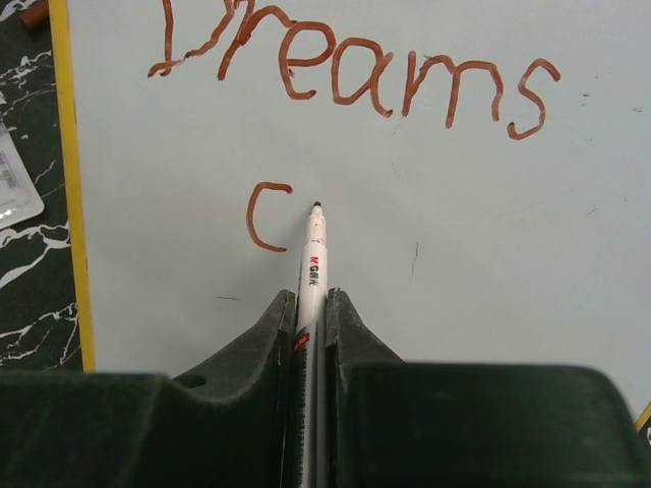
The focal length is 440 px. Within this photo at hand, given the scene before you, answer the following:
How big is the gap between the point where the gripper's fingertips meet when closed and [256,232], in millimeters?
70

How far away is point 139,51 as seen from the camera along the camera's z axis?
171 mm

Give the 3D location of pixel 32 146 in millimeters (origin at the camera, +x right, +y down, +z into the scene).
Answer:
(-221, -73, 335)

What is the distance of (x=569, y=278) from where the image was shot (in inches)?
9.09

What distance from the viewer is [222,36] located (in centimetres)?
17.1

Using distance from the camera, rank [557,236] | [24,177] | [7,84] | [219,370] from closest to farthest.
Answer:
[219,370]
[557,236]
[24,177]
[7,84]

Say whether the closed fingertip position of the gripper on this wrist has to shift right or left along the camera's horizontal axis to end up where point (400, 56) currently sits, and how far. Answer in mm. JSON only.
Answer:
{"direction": "right", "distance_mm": 35}

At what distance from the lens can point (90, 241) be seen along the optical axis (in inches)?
8.04

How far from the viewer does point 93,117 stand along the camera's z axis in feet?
0.59

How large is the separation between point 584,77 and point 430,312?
13.1 centimetres

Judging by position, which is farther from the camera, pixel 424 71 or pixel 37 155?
pixel 37 155

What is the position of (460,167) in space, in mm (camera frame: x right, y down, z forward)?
(62, -35, 200)

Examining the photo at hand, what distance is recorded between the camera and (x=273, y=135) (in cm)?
18.9

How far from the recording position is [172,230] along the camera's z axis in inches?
8.09

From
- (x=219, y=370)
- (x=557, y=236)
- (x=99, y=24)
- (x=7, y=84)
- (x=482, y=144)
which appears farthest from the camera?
(x=7, y=84)

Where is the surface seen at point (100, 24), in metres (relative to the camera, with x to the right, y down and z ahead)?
(-0.084, -0.082, 0.166)

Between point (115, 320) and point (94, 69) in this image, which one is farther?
point (115, 320)

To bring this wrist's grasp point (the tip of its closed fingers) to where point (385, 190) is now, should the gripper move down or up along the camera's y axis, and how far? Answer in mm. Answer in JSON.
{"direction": "up", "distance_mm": 44}

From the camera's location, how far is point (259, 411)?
6.6 cm

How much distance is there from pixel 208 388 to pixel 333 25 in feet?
0.49

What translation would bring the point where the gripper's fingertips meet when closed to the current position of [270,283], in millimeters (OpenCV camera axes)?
(-23, 1, 73)

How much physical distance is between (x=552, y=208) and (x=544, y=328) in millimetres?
74

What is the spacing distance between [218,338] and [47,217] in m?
0.18

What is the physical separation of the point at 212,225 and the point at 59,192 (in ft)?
0.62

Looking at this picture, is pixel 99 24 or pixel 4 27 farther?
pixel 4 27

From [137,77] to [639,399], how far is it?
0.34 meters

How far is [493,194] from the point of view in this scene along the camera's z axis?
0.680 feet
